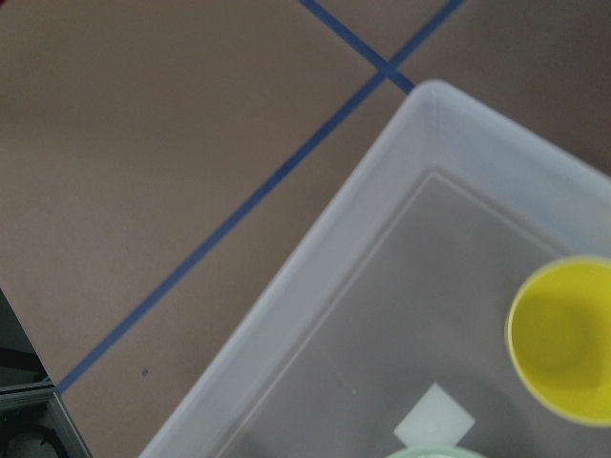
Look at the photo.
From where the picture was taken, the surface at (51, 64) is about 0.467 m away.
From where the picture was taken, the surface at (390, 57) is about 0.370 m away.
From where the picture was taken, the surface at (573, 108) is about 0.325 m away.
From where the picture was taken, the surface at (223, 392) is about 0.290 m away.
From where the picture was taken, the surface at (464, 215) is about 0.328 m away.
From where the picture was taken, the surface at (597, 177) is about 0.216 m away.
